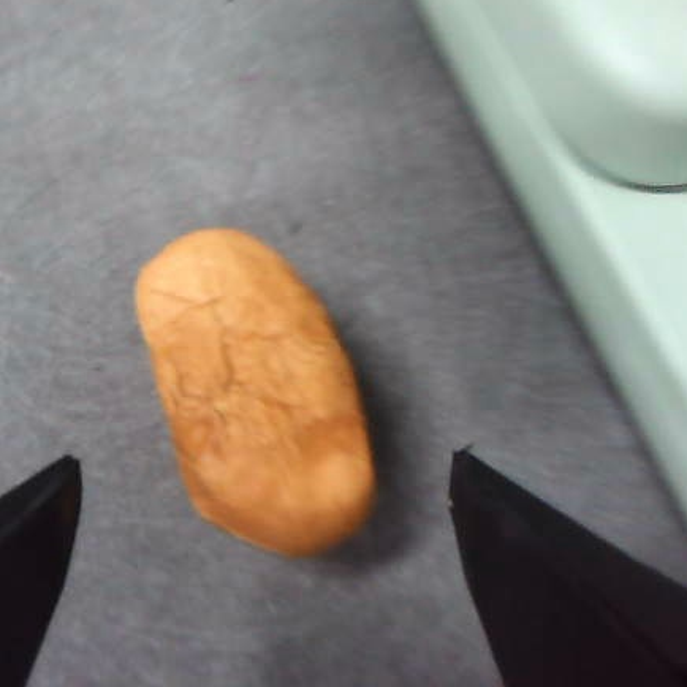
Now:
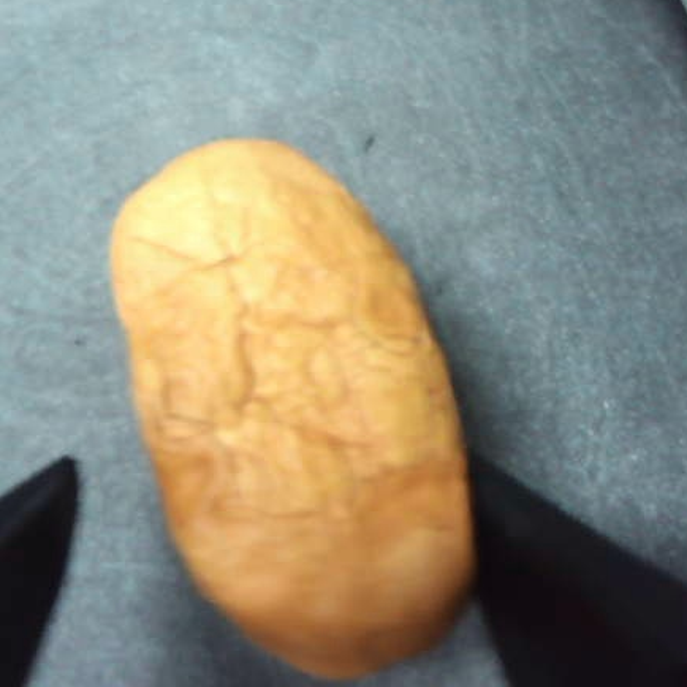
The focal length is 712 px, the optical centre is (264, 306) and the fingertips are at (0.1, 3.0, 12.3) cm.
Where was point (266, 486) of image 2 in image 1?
[245, 432]
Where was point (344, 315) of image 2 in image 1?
[285, 332]
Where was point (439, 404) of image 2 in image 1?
[345, 382]
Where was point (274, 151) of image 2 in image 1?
[235, 235]
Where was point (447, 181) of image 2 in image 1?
[349, 253]
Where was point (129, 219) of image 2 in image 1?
[147, 278]
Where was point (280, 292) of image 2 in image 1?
[246, 319]
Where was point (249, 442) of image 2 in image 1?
[233, 407]
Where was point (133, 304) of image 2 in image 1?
[155, 330]
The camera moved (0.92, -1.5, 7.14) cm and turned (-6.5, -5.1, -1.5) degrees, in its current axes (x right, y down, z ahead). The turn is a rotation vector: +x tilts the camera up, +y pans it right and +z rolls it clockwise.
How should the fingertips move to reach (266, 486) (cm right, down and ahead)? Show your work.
Match in image 1: (245, 432)
Lens distortion: small
Corrected for the turn = (245, 432) rotated by (6.5, 5.1, 1.5) degrees = (306, 350)
Shift in y = 350 - 486 = -136 px
Pixels from centre = 350 - 306 = 44 px
Depth = (focal length * move down - pixels from centre * move ahead) / shift = (712 * (-1.5) - 44 * 7.14) / (-136) = (-1068 - 314.16) / (-136) = -1382.16 / (-136) = 10.2 cm
Right of the camera = (x - centre x) * depth / focal length = (266 - 264) * 10.2 / 712 = 0.0 cm
Down from the camera = (y - centre y) * depth / focal length = (486 - 306) * 10.2 / 712 = 2.6 cm
From the fingertips = (right, down, depth) - fingertips = (0.0, 2.6, 10.2) - (0.1, 3.0, 12.3) = (-0.1, -0.4, -2.1) cm
Between the fingers? maybe
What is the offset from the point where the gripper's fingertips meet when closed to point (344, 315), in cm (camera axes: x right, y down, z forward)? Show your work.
Match in image 1: (285, 332)
Lens distortion: small
Corrected for the turn = (285, 332) rotated by (6.5, 5.1, 1.5) degrees = (349, 252)
Shift in y = 252 - 315 = -63 px
Pixels from centre = 252 - 306 = -54 px
Depth = (focal length * move down - pixels from centre * move ahead) / shift = (712 * (-1.5) - (-54) * 7.14) / (-63) = (-1068 - (-385.56)) / (-63) = -682.44 / (-63) = 10.8 cm
Right of the camera = (x - centre x) * depth / focal length = (344 - 264) * 10.8 / 712 = 1.2 cm
Down from the camera = (y - centre y) * depth / focal length = (315 - 306) * 10.8 / 712 = 0.1 cm
From the fingertips = (right, down, depth) - fingertips = (1.2, 0.1, 10.8) - (0.1, 3.0, 12.3) = (1.1, -2.9, -1.5) cm
Between the fingers? no
